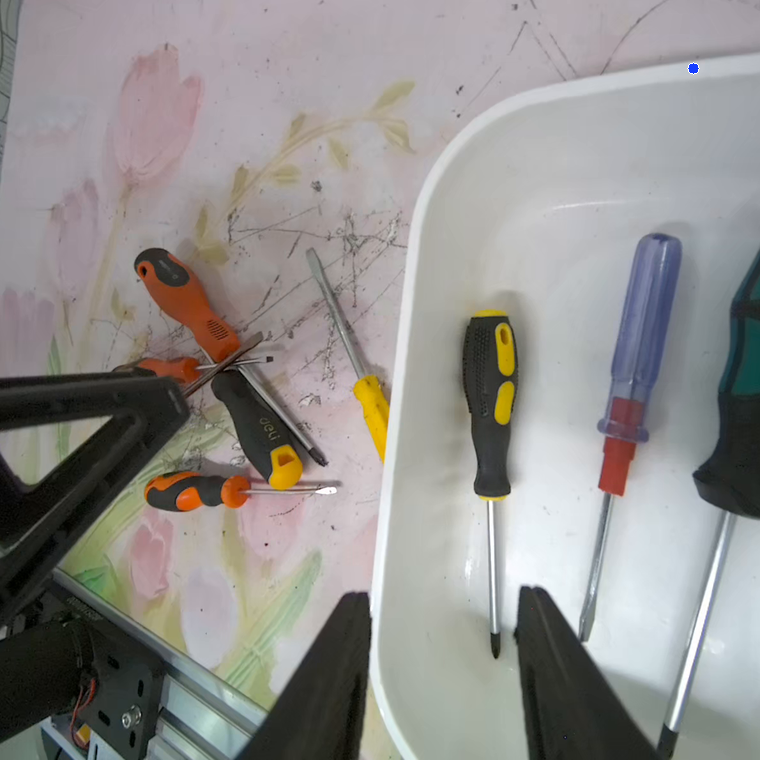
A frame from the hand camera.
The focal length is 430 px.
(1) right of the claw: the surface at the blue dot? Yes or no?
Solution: Yes
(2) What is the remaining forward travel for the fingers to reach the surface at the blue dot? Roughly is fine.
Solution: 10 cm
